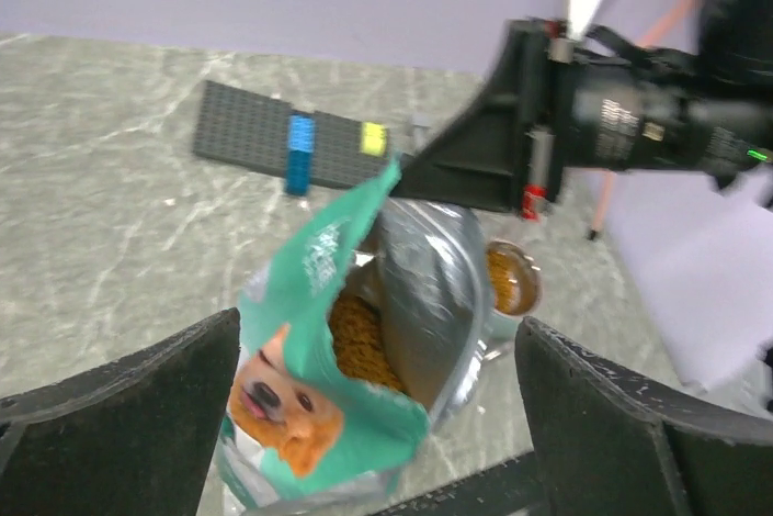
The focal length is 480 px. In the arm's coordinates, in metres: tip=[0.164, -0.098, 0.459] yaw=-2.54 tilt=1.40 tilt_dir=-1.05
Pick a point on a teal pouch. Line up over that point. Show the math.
Teal pouch: pixel (321, 428)
Going straight down, the gripper lands at: (256, 428)
Gap right in the image ≈ 0.029 m
Gap up in the image ≈ -0.008 m
Image right, in the arm's axes = (cos(yaw), sin(yaw)) = (cos(-2.54), sin(-2.54)) = (-0.824, -0.566)
Image up, in the arm's axes = (-sin(yaw), cos(yaw)) = (0.566, -0.824)
Move = gap right * image right + gap up * image up = 0.029 * (-0.824, -0.566) + (-0.008) * (0.566, -0.824) = (-0.028, -0.010) m
New position = tip + move = (0.164, -0.098) + (-0.028, -0.010) = (0.136, -0.108) m
Distance to move = sqrt((-0.028)^2 + (-0.010)^2) = 0.030 m
Lined up already (within 0.02 m)? 0.030 >= 0.02, so no
